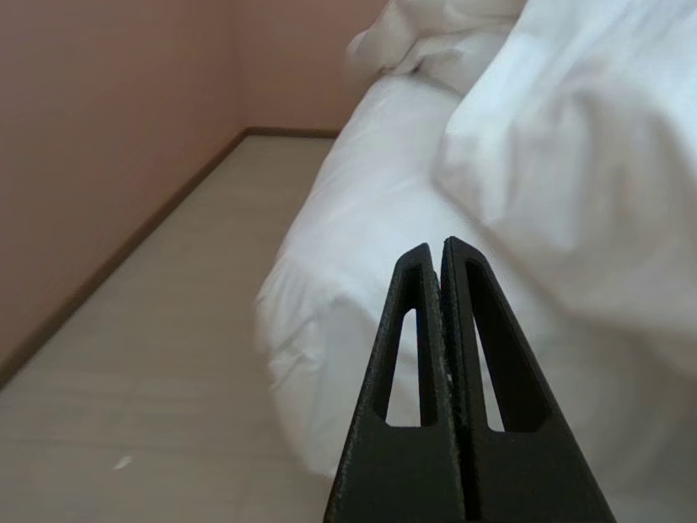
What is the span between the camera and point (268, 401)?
3.694 ft

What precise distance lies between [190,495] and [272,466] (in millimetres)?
143

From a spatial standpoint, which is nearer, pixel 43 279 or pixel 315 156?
pixel 43 279

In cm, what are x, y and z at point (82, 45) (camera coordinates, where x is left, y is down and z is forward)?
(65.3, -53.1, 141.9)

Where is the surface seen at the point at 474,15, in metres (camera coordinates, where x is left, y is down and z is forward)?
(-0.243, -0.469, 1.049)

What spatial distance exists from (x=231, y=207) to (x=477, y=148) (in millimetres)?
1563

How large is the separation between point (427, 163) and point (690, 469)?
428 mm

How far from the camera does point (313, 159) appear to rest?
246.4 centimetres

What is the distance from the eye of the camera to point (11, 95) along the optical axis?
1.19 metres

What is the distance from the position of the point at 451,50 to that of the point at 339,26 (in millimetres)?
1544

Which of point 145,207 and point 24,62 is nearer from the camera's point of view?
point 24,62

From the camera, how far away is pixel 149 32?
1743 millimetres

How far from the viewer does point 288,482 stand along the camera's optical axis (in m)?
0.95

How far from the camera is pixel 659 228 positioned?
1.074 feet

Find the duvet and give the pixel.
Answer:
(676,184)

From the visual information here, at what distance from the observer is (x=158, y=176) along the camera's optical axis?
1.86 meters

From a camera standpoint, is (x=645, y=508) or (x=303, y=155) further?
(x=303, y=155)

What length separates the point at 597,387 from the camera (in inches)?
18.01
